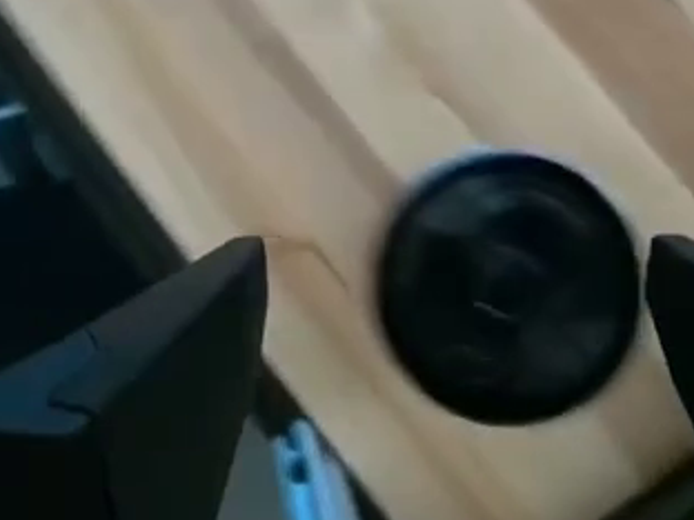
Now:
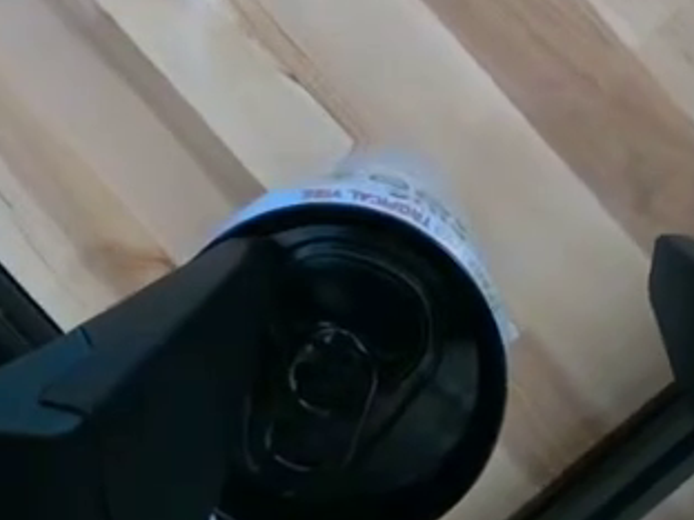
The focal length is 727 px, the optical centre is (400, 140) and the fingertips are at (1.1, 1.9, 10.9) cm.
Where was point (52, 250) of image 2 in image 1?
[220, 235]
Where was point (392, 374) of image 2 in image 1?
[545, 296]
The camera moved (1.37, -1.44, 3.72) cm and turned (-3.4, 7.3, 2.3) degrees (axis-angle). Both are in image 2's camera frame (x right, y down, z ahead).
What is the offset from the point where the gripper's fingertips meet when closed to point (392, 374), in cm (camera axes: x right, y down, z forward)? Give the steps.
Same point in image 1: (545, 296)
Lens distortion: small
Without the rotation = (545, 296) rotated by (3.4, -7.3, -2.3) degrees = (455, 245)
Disparity in y = 245 - 374 = -129 px
Pixels from centre = 245 - 140 = 105 px
Depth = (focal length * move down - pixels from centre * move ahead) / disparity = (727 * (-1.44) - 105 * 3.72) / (-129) = (-1046.88 - 390.6) / (-129) = -1437.48 / (-129) = 11.1 cm
Right of the camera = (x - centre x) * depth / focal length = (392 - 400) * 11.1 / 727 = -0.1 cm
Down from the camera = (y - centre y) * depth / focal length = (374 - 140) * 11.1 / 727 = 3.6 cm
Offset = (right, down, depth) - fingertips = (-0.1, 3.6, 11.1) - (1.1, 1.9, 10.9) = (-1.2, 1.7, 0.2) cm
Between the fingers? maybe
